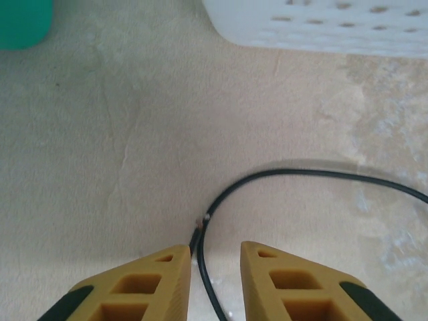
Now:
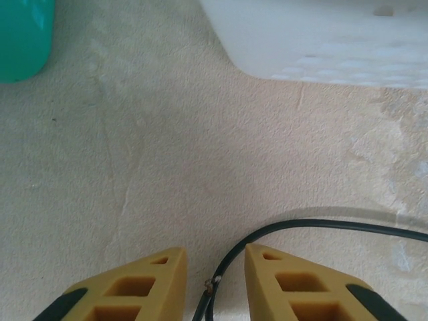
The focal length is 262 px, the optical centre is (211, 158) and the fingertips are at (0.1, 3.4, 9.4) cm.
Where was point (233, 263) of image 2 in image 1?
[220, 208]
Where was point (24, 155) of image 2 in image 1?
[31, 117]
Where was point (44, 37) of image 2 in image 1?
[45, 8]
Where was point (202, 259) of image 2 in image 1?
[193, 204]
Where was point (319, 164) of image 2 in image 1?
[293, 122]
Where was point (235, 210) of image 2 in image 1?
[221, 163]
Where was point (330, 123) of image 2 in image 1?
[302, 87]
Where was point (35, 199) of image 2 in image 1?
[44, 156]
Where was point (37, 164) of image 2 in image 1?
[44, 124]
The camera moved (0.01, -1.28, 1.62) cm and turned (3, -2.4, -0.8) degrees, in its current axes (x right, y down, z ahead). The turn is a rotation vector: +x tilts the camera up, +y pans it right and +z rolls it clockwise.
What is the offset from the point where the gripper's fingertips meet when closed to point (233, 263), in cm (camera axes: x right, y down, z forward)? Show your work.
Same point in image 1: (220, 208)
Lens distortion: small
With the camera's turn undone = (220, 208) rotated by (-3, 2.4, 0.8) degrees = (230, 223)
Shift in y = 223 - 263 = -40 px
Pixels from centre = 223 - 158 = 65 px
Depth = (focal length * move down - pixels from centre * move ahead) / shift = (262 * (-1.28) - 65 * 1.62) / (-40) = (-335.36 - 105.3) / (-40) = -440.66 / (-40) = 11.0 cm
Right of the camera = (x - centre x) * depth / focal length = (233 - 211) * 11.0 / 262 = 0.9 cm
Down from the camera = (y - centre y) * depth / focal length = (263 - 158) * 11.0 / 262 = 4.4 cm
Offset = (right, down, depth) - fingertips = (0.9, 4.4, 11.0) - (0.1, 3.4, 9.4) = (0.8, 1.0, 1.6) cm
Would the fingertips close on that exact spot? maybe
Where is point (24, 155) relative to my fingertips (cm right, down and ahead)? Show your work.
Same point in image 1: (31, 117)
Lens distortion: small
With the camera's turn undone = (31, 117) rotated by (-3, 2.4, 0.8) degrees = (48, 130)
Shift in y = 130 - 155 = -25 px
Pixels from centre = 130 - 158 = -28 px
Depth = (focal length * move down - pixels from centre * move ahead) / shift = (262 * (-1.28) - (-28) * 1.62) / (-25) = (-335.36 - (-45.36)) / (-25) = -290 / (-25) = 11.6 cm
Right of the camera = (x - centre x) * depth / focal length = (24 - 211) * 11.6 / 262 = -8.3 cm
Down from the camera = (y - centre y) * depth / focal length = (155 - 158) * 11.6 / 262 = -0.1 cm
Offset = (right, down, depth) - fingertips = (-8.3, -0.1, 11.6) - (0.1, 3.4, 9.4) = (-8.4, -3.5, 2.2) cm
Would the fingertips close on that exact spot? no
